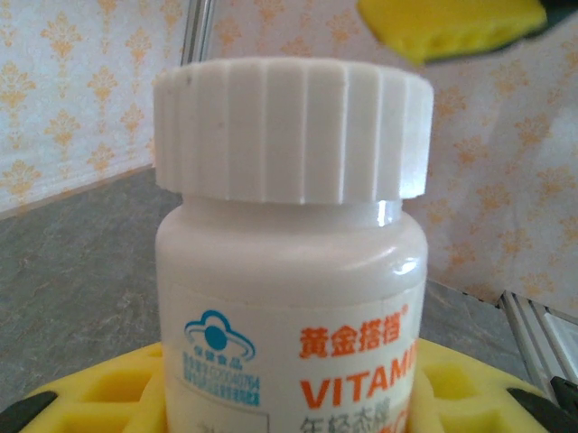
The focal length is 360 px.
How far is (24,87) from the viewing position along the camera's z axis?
441 mm

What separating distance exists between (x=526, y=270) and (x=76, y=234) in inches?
29.61

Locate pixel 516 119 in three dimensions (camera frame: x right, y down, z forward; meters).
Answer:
(0.379, -0.160, 0.576)

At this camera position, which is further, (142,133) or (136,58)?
(142,133)

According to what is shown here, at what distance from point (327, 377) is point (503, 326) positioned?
0.63 m

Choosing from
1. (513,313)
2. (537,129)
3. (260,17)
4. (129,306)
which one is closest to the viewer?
(129,306)

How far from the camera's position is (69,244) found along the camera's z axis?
1.471 feet

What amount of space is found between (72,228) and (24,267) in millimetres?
92

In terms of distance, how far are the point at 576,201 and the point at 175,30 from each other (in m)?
0.76

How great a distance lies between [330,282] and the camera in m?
0.05

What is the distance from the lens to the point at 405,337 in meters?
0.06

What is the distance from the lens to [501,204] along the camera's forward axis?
627mm

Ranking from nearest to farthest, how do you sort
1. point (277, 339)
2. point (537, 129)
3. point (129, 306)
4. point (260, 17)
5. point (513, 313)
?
point (277, 339) → point (129, 306) → point (537, 129) → point (513, 313) → point (260, 17)

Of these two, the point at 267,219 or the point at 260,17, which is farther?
the point at 260,17

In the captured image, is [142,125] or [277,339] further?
[142,125]

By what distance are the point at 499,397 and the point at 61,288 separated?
429 millimetres

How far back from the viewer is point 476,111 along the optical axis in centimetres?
59.1

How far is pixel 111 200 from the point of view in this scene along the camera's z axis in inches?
22.21

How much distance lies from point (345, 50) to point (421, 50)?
0.56 m

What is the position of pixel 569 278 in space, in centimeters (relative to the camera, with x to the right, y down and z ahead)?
(51.2, 11.0, 63.3)

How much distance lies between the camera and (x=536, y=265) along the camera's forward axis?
2.112 ft

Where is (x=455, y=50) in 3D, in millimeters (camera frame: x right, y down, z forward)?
(60, -58, 123)

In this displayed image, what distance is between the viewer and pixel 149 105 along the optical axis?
0.67m
